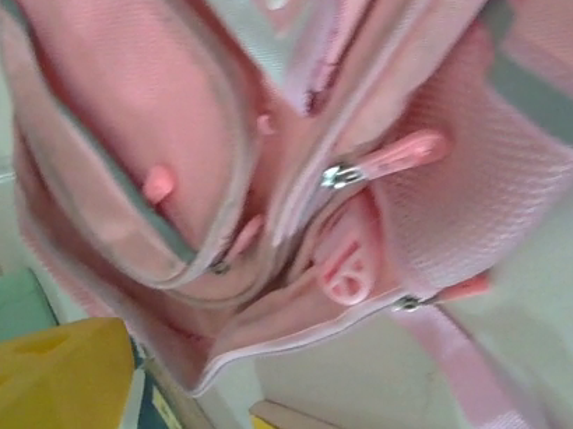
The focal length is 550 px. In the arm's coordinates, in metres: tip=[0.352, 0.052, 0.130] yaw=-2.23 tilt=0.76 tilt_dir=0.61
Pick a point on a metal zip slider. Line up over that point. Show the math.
Metal zip slider: pixel (421, 148)
Spot straight below the gripper: (544, 227)
Offset right in the image ≈ -0.042 m
Offset up in the image ≈ 0.015 m
Image right, in the arm's axes = (cos(yaw), sin(yaw)) = (cos(-2.23), sin(-2.23)) = (-0.612, -0.790)
Image up, in the arm's axes = (-sin(yaw), cos(yaw)) = (0.790, -0.612)
Move = offset right * image right + offset up * image up = -0.042 * (-0.612, -0.790) + 0.015 * (0.790, -0.612) = (0.038, 0.024) m
Target = tip + move = (0.352, 0.052) + (0.038, 0.024) = (0.390, 0.076) m
Length of the move = sqrt(0.038^2 + 0.024^2) = 0.045 m
Already lined up (within 0.02 m)? 0.045 >= 0.02, so no
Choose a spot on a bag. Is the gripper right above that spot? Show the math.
Bag: pixel (319, 52)
Spot straight below the gripper: (544, 227)
Offset right in the image ≈ -0.069 m
Offset up in the image ≈ 0.042 m
Image right, in the arm's axes = (cos(yaw), sin(yaw)) = (cos(-2.23), sin(-2.23)) = (-0.612, -0.790)
Image up, in the arm's axes = (-sin(yaw), cos(yaw)) = (0.790, -0.612)
Move = offset right * image right + offset up * image up = -0.069 * (-0.612, -0.790) + 0.042 * (0.790, -0.612) = (0.075, 0.029) m
Target = tip + move = (0.352, 0.052) + (0.075, 0.029) = (0.427, 0.081) m
Length of the move = sqrt(0.075^2 + 0.029^2) = 0.080 m
Lined up (within 0.02 m)? 0.080 >= 0.02, so no
